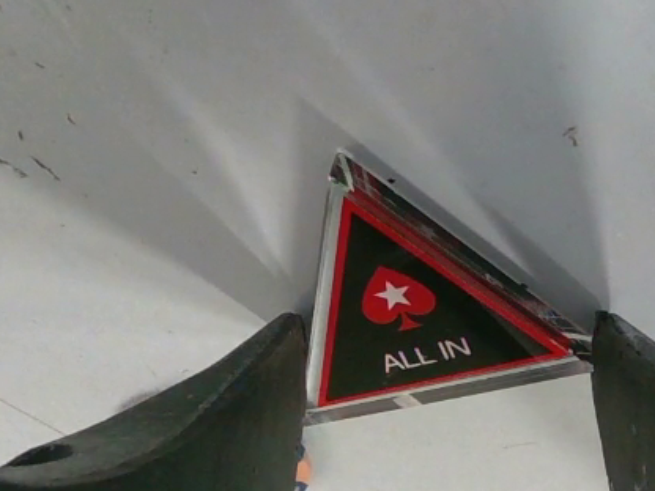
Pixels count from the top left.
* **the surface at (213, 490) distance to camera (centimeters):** 9
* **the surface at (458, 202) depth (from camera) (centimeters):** 13
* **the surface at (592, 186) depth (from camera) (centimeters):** 12
